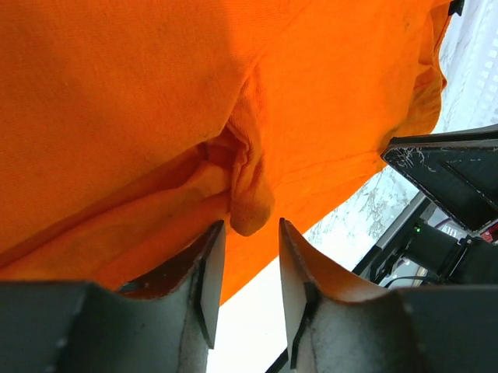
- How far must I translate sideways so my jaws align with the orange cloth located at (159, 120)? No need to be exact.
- Left 3 cm
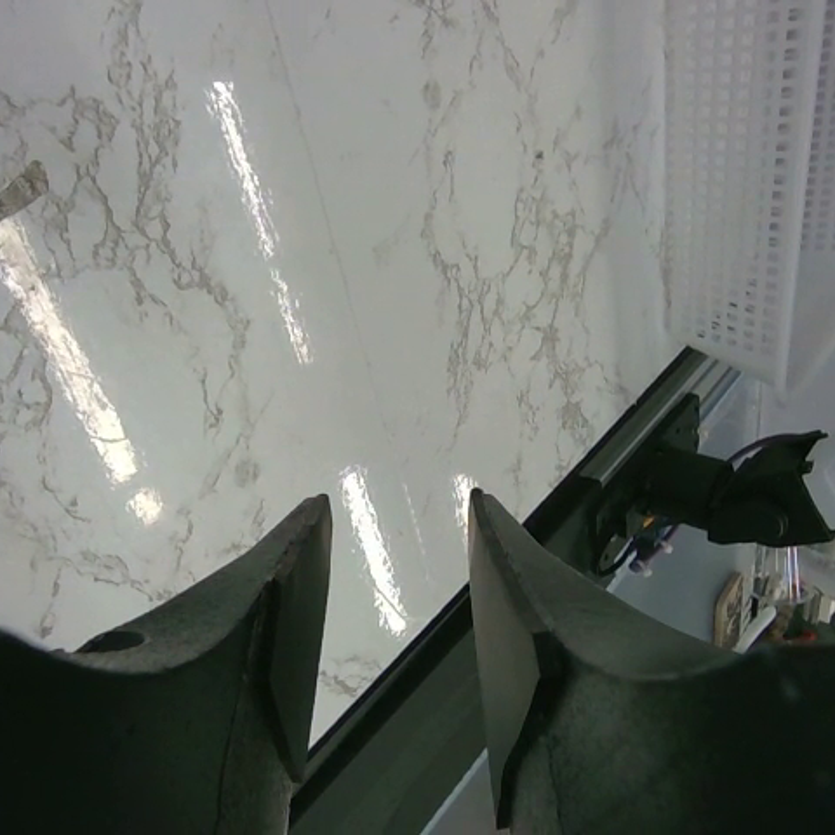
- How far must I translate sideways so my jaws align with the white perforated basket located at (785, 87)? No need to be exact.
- Right 23 cm
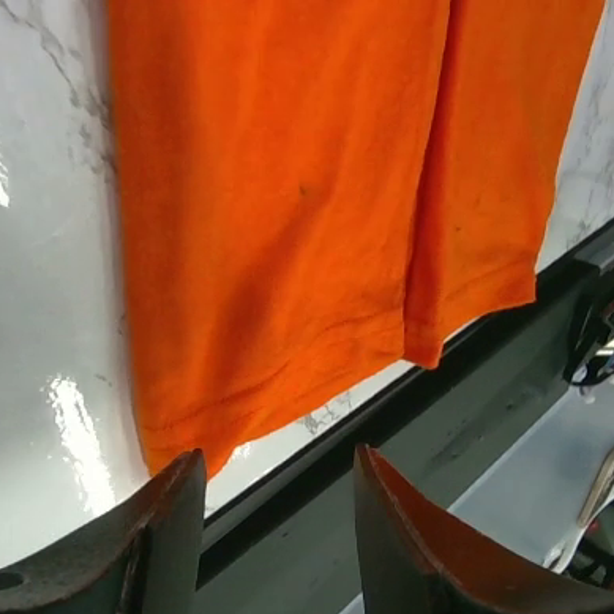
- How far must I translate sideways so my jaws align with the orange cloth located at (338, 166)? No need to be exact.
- Right 2 cm
